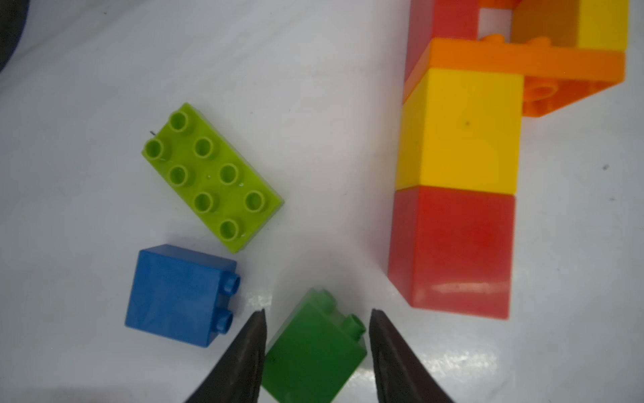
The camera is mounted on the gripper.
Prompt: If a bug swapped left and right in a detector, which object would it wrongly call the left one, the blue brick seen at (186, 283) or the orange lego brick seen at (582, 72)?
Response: the orange lego brick

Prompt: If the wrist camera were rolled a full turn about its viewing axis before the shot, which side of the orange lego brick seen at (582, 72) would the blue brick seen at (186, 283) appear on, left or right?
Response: left

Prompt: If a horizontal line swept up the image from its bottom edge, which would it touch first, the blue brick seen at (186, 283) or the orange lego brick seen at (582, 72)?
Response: the blue brick

